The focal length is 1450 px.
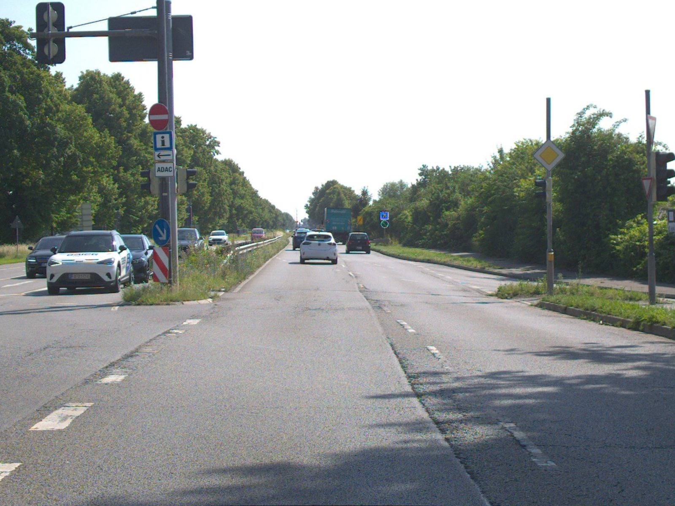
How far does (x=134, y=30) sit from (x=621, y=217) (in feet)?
97.6

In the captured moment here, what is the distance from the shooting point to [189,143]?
102 ft

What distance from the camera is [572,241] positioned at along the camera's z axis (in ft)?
206

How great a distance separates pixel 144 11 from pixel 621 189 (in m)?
29.8

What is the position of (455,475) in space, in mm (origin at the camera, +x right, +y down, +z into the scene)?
(711, 1334, 8713)

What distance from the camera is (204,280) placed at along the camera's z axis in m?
36.3

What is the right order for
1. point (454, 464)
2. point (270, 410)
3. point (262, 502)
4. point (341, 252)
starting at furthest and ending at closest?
point (341, 252), point (270, 410), point (454, 464), point (262, 502)

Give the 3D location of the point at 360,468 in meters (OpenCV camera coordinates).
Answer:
(0.14, 1.33, 8.95)

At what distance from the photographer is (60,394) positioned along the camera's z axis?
42.4ft

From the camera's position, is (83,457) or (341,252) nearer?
(83,457)

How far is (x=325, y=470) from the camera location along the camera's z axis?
892 cm

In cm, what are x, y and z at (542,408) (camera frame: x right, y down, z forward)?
(168, 127, 1185)

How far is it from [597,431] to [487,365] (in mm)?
5175

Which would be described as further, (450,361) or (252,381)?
(450,361)

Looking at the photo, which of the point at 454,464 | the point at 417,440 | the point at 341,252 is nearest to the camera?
the point at 454,464

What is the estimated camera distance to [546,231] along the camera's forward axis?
6731 centimetres

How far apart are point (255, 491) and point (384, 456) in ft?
4.90

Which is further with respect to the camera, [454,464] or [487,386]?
[487,386]

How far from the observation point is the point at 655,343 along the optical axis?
18460mm

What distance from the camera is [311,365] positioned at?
15434 millimetres

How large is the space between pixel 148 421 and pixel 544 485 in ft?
12.4

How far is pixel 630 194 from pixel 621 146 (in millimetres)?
2110

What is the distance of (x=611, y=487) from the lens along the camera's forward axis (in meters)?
8.31
